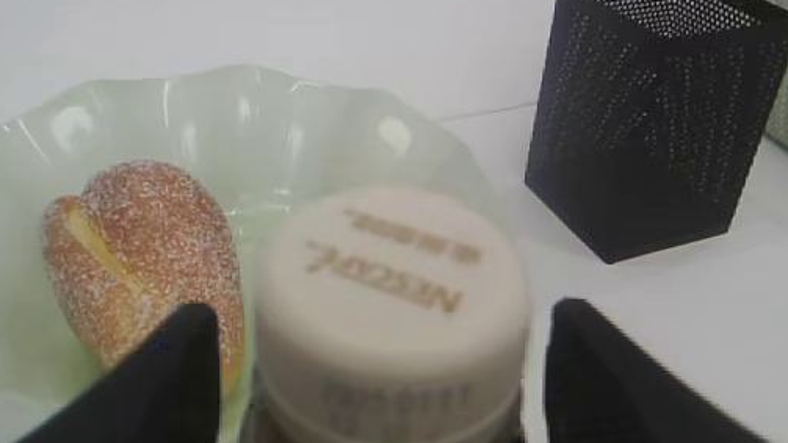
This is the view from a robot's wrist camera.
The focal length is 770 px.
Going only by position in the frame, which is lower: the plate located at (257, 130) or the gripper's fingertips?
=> the gripper's fingertips
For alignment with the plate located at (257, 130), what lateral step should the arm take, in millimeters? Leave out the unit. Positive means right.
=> -57
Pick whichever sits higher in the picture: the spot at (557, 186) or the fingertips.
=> the spot at (557, 186)
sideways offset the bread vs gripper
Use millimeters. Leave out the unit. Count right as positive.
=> -77
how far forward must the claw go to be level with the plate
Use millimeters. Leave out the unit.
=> 244
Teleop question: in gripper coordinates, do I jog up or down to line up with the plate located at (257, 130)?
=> down
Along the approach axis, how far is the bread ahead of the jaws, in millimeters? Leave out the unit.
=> 118
